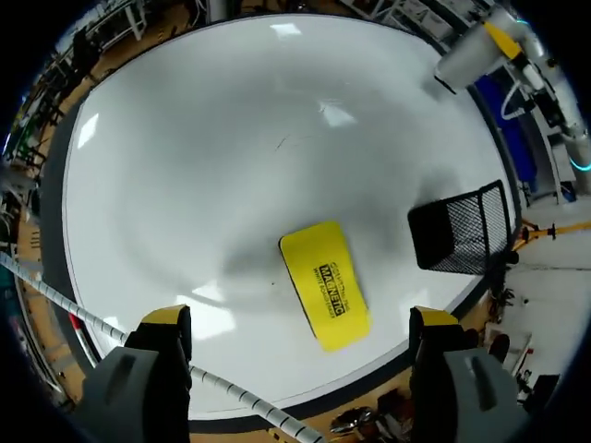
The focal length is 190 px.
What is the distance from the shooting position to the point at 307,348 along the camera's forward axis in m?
0.17

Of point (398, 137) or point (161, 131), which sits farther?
point (398, 137)

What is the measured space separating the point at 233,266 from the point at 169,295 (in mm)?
75

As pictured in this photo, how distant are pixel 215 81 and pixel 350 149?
0.601ft

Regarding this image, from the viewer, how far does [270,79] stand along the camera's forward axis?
0.599ft

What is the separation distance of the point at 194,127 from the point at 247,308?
0.19m

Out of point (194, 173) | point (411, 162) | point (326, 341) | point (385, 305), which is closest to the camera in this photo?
point (326, 341)

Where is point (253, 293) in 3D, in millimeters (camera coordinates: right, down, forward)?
(-42, 60, 163)

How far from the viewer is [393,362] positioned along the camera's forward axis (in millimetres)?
183

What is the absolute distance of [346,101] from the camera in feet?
0.64

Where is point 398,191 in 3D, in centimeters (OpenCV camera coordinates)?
(10.9, -3.8, 19.5)

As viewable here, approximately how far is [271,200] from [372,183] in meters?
0.10

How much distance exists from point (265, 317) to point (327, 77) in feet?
0.93

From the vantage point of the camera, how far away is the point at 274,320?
16.3 cm

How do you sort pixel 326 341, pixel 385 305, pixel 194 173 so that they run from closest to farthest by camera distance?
pixel 326 341 < pixel 194 173 < pixel 385 305

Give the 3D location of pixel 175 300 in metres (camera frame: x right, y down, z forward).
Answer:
(-0.119, 0.071, 0.149)

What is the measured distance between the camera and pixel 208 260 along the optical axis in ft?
0.52

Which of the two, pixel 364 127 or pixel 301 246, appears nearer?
pixel 301 246

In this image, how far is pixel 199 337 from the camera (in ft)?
0.49

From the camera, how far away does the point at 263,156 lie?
0.571 feet

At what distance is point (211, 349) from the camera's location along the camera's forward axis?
150 millimetres

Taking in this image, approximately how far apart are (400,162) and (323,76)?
147mm

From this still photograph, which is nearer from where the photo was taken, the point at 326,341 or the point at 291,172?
the point at 326,341
